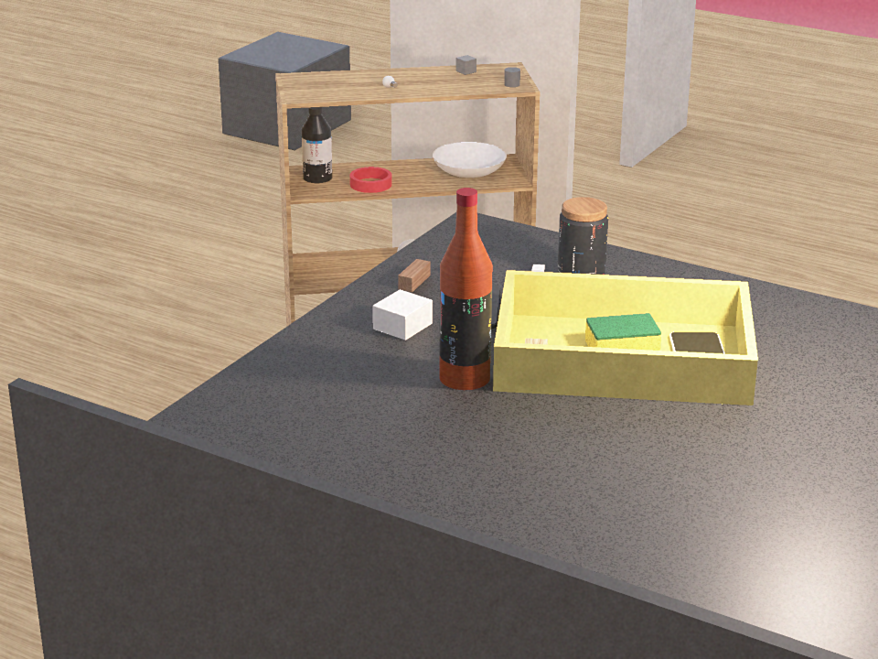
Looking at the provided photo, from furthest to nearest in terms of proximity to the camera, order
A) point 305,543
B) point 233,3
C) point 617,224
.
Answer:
point 233,3 → point 617,224 → point 305,543

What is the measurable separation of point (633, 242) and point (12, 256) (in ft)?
6.023

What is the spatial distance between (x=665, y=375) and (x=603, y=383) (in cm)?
9.1

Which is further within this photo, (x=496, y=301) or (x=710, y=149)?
(x=710, y=149)

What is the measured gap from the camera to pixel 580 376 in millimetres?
2450

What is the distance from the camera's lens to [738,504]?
2.209 m

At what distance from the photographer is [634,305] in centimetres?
266.1

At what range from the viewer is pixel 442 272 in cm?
241.5

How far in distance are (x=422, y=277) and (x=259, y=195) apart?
260.6 centimetres

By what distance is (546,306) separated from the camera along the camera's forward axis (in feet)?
8.787

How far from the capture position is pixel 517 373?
245.9cm

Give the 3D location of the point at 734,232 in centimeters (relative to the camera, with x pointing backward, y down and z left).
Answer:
(-508.0, -29.2, -89.7)

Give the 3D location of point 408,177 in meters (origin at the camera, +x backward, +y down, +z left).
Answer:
(-3.722, -0.338, 0.068)

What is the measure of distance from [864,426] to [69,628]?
1.147 meters

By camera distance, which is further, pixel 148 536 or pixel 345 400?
pixel 345 400

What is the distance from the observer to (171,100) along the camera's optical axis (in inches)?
240.76

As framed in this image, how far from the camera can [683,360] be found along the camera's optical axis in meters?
2.420
